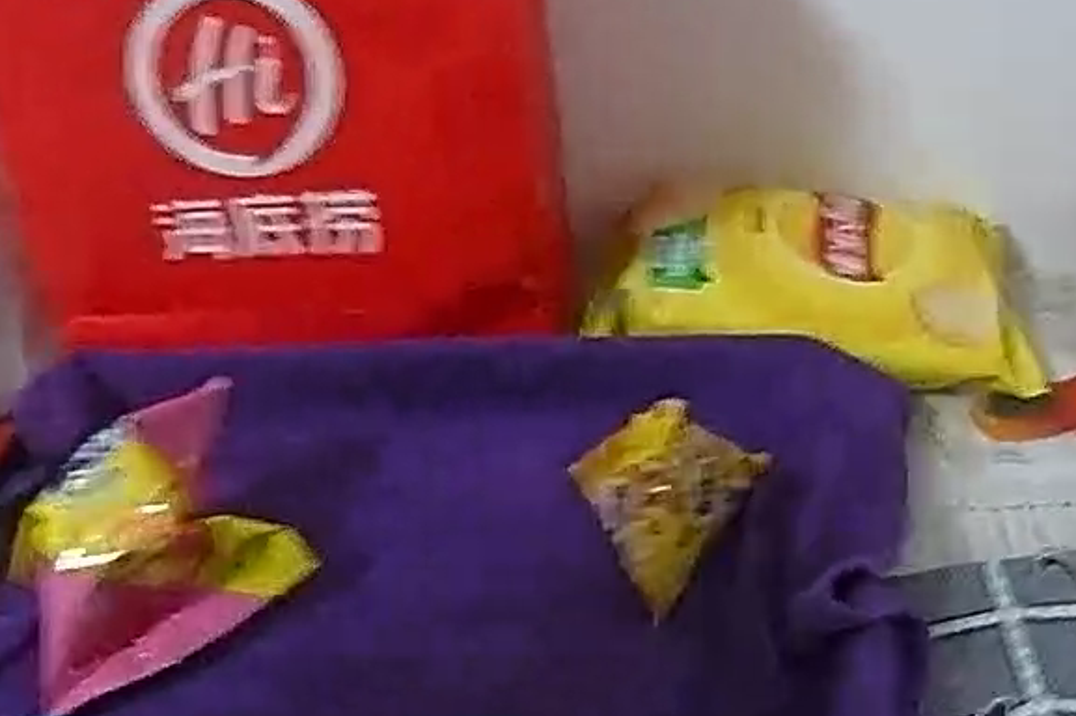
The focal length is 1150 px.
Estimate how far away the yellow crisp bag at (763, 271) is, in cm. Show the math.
Physical size ≈ 16.4 cm
Edges: (631, 253), (1008, 307)
Size in pixels = √((1008 − 631)² + (307 − 253)²) = 381 px
Depth = focal length × physical size / size in pixels = 1150 × 16.4 / 381 = 49.5 cm
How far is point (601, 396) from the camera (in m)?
0.46
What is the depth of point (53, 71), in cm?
39.6
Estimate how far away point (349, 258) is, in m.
0.45
